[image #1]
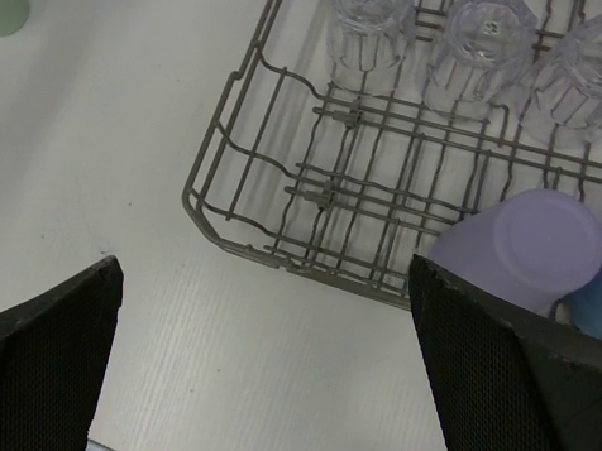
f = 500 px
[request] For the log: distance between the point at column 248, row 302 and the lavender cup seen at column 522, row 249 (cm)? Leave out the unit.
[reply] 23.4
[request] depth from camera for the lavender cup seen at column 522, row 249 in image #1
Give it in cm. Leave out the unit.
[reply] 28.5
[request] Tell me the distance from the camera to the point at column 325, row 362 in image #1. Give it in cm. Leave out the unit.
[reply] 41.9
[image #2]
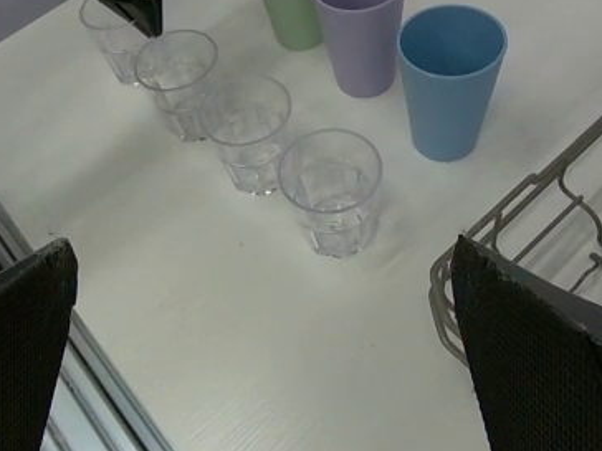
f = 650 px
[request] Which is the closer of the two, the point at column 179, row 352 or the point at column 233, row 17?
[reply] point at column 179, row 352
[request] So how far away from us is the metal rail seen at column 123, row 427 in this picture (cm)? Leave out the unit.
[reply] 51.8
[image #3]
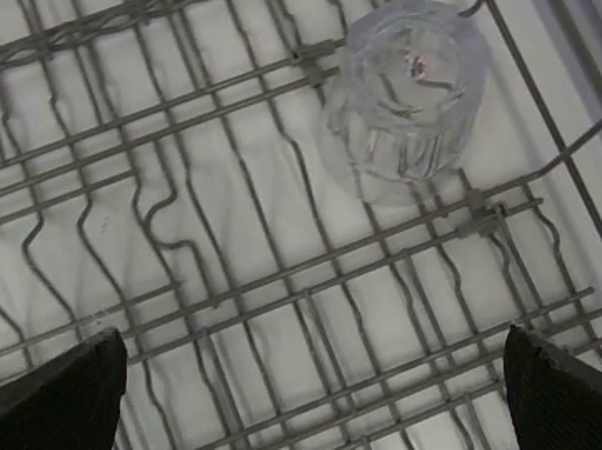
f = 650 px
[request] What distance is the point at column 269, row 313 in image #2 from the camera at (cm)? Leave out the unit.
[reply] 55.4
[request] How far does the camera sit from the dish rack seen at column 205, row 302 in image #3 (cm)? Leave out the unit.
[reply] 35.6
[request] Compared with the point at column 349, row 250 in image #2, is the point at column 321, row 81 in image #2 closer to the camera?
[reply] no
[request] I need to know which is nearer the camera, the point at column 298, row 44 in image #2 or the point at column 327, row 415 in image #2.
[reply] point at column 327, row 415 in image #2
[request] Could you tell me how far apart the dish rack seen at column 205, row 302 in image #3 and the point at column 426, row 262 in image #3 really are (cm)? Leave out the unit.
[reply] 12.3
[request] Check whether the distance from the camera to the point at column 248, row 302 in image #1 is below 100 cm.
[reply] yes
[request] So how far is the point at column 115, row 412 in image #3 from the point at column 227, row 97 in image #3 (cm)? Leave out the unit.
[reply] 27.0
